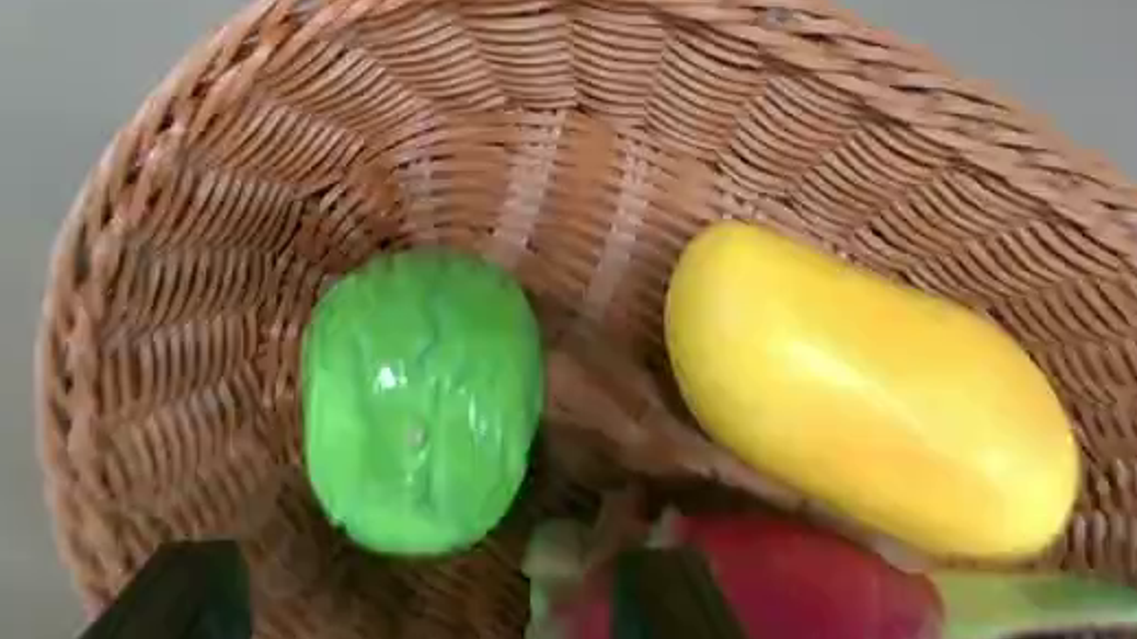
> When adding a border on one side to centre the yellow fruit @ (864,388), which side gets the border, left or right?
right
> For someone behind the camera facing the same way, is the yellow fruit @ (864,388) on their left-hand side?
no
